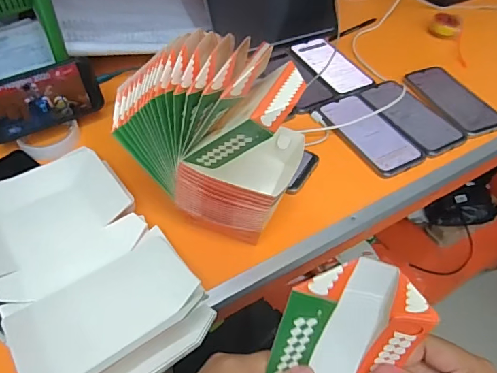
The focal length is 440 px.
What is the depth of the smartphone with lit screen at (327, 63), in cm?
77.4
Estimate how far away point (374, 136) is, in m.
0.65
